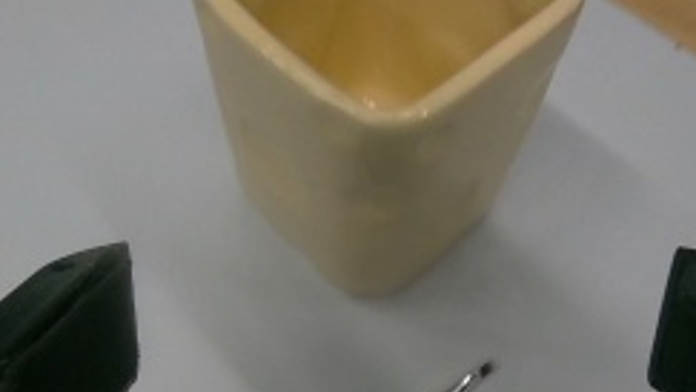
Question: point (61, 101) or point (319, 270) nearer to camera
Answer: Point (319, 270).

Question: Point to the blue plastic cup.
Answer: Can't see any blue plastic cup.

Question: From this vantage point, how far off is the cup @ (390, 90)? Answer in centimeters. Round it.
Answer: 26 cm.

